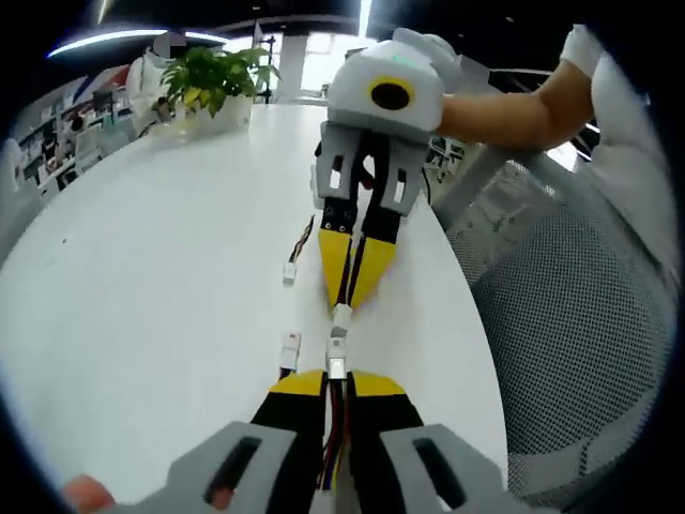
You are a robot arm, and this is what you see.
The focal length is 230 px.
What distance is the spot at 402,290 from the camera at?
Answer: 18.9 centimetres or so.
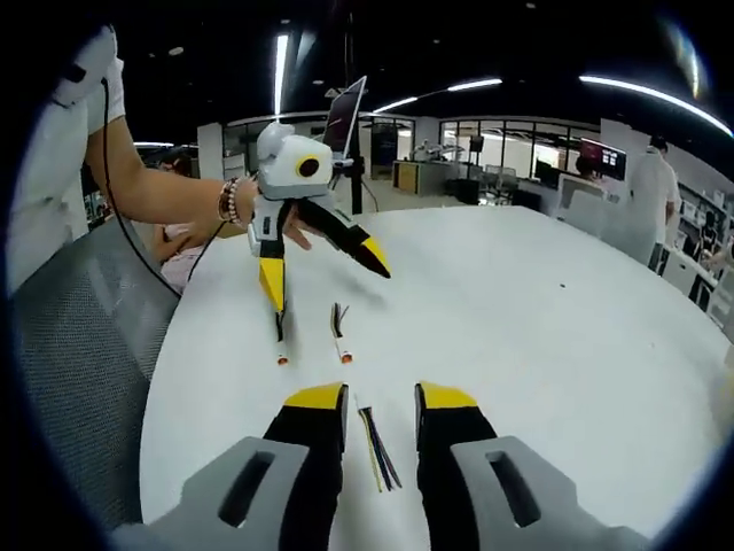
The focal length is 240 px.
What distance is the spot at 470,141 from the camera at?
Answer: 397.4 centimetres or so.
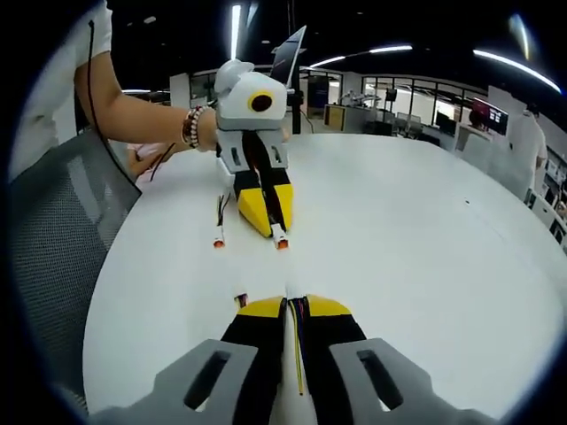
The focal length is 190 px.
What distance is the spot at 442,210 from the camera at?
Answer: 22.4 centimetres or so.
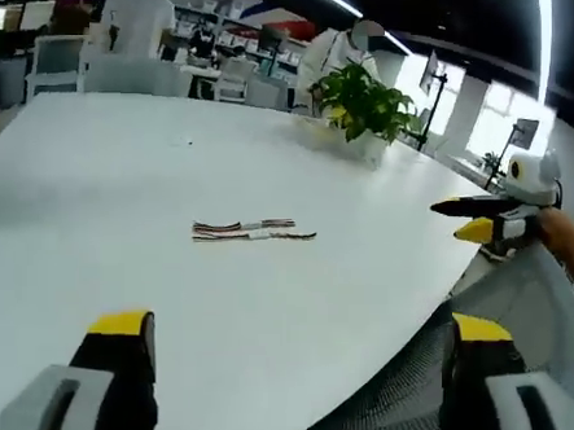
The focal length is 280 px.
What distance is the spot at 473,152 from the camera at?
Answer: 421.0 centimetres or so.
